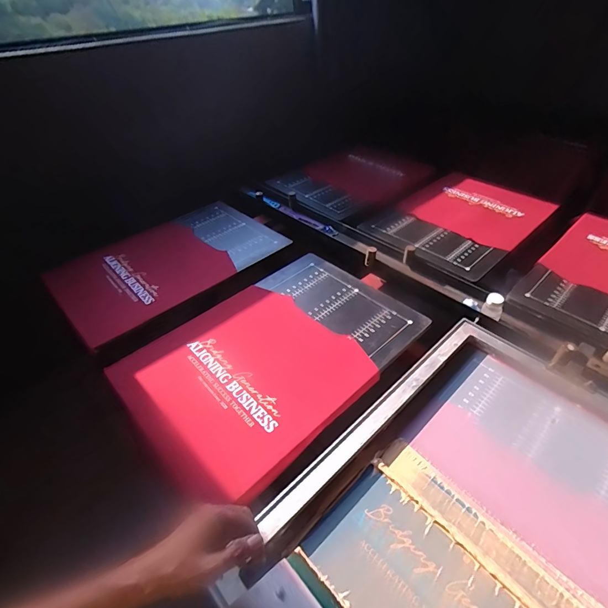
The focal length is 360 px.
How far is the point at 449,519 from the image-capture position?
0.53m

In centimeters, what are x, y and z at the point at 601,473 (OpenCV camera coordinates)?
(46.3, 26.4, 56.6)

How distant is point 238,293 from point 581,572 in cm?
77.9

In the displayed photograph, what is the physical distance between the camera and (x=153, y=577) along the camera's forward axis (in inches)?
13.99

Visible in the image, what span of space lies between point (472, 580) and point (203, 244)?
0.93 meters

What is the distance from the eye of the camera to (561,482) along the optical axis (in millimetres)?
567

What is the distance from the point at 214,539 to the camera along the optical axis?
1.263 feet

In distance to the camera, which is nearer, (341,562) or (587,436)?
(341,562)

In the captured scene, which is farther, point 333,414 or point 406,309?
point 406,309

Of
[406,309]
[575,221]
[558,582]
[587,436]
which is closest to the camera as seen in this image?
[558,582]

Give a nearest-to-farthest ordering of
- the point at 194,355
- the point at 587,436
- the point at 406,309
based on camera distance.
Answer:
the point at 587,436
the point at 194,355
the point at 406,309

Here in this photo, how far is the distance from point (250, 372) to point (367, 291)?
362 millimetres

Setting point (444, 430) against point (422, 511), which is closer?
point (422, 511)

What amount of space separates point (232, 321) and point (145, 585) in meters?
0.54

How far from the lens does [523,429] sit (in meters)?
0.63

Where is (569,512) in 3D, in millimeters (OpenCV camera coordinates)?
(394, 309, 540)

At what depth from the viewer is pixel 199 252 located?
101.6 centimetres

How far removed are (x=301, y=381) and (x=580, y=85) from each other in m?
1.70

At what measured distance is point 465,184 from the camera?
4.261 ft

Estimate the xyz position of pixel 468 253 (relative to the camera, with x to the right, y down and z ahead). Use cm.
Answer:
(45.2, -13.8, 99.9)

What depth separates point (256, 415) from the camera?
25.99 inches

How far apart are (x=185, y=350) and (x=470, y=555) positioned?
60.5cm

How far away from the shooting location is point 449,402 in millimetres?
669
